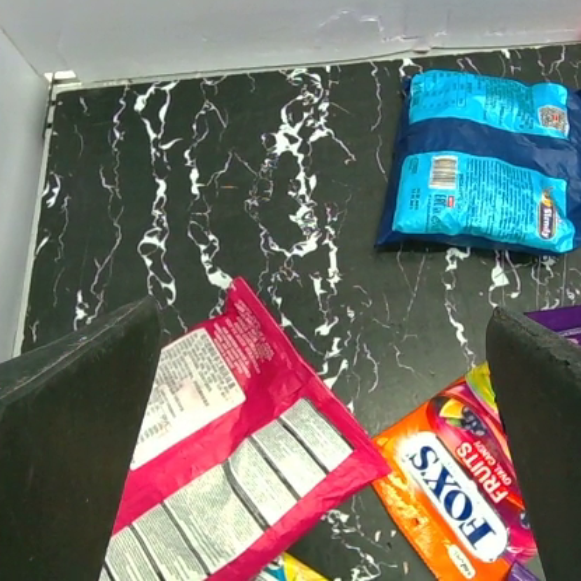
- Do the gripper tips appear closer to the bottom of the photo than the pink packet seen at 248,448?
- no
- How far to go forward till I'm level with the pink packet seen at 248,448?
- 64 mm
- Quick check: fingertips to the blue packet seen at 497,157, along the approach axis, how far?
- 286 mm
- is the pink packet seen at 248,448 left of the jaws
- yes
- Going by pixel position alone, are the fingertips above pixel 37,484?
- yes
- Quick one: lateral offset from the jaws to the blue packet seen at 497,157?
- right: 147 mm
